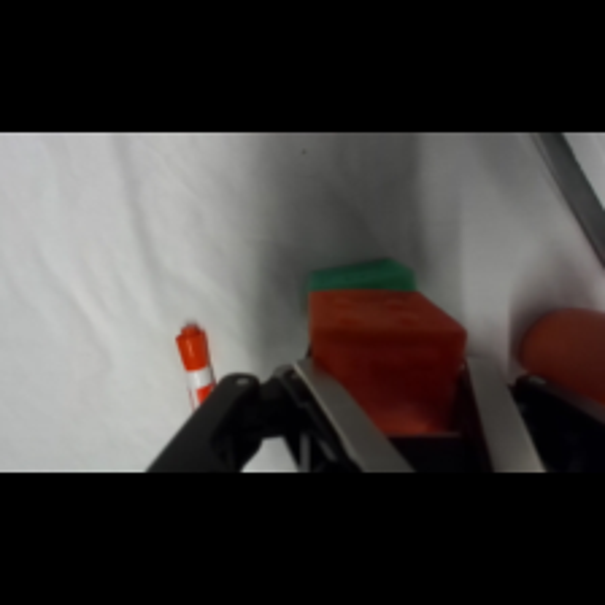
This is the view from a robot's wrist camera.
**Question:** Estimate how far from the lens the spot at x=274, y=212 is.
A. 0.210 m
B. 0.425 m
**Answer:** A

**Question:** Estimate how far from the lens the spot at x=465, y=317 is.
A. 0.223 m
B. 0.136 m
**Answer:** A

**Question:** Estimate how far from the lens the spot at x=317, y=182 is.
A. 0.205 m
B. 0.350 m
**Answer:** A

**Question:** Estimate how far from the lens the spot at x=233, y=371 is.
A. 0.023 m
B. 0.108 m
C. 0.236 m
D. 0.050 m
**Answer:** C

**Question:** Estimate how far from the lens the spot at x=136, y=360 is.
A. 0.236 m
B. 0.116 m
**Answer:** A

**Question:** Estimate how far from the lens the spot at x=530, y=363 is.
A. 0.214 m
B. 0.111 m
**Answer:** A

